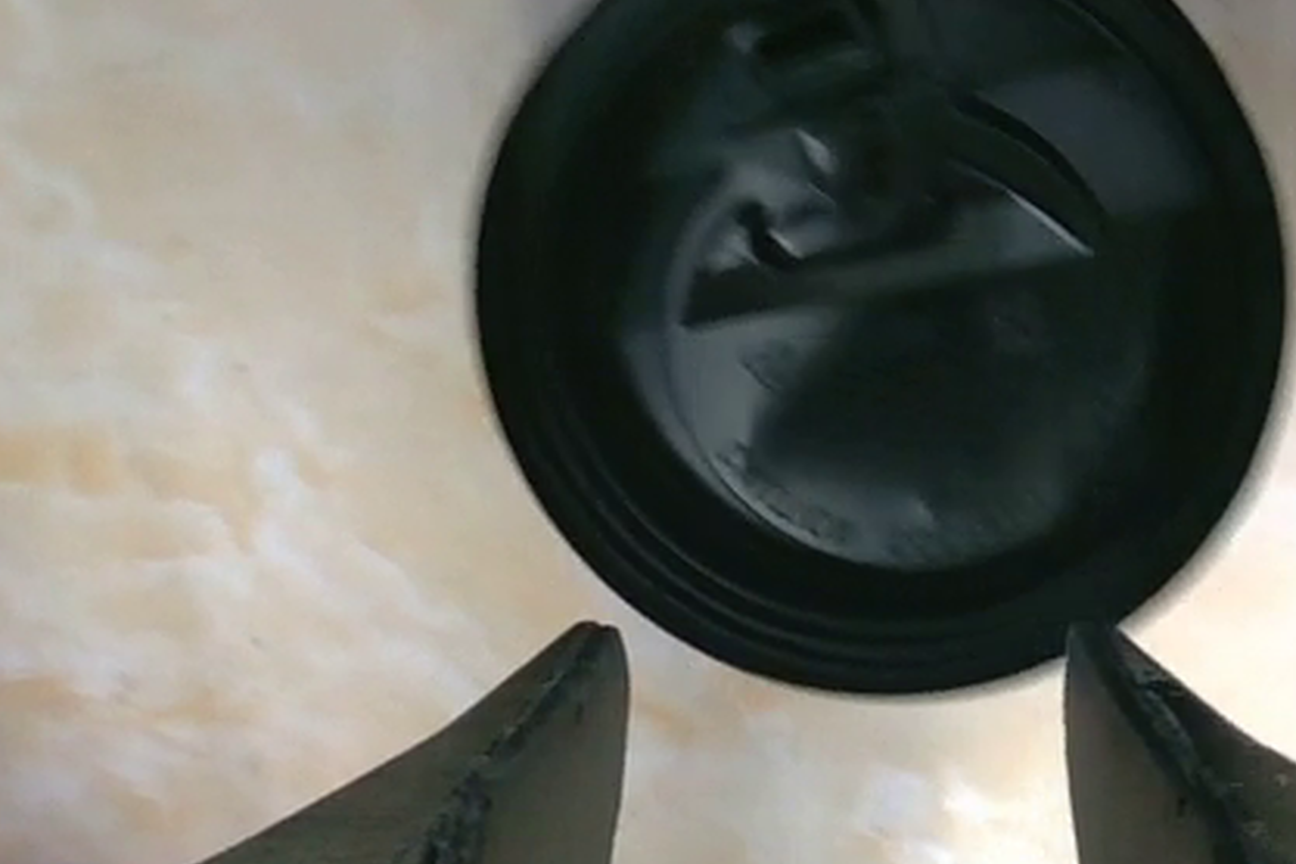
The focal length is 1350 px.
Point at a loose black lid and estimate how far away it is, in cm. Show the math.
Pixel: (881, 278)
Edges: (520, 470), (1243, 108)
Apparent size = sqrt((1243 - 520)^2 + (470 - 108)^2) = 809 px
Real size ≈ 9.4 cm
Distance = focal length * real size / apparent size = 1350 * 9.4 / 809 = 15.7 cm
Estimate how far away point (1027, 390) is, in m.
0.161
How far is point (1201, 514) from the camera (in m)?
0.166
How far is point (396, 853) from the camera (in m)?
0.084
